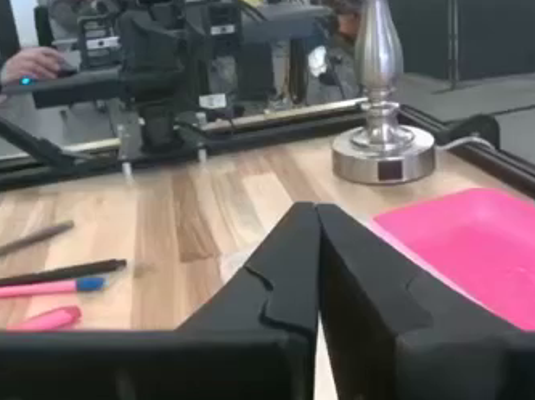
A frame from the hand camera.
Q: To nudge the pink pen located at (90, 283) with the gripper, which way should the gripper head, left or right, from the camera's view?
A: Left.
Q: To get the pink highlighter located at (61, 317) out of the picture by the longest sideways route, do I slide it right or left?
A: Right.
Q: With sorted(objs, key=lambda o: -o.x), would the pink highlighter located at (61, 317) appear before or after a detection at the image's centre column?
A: After.
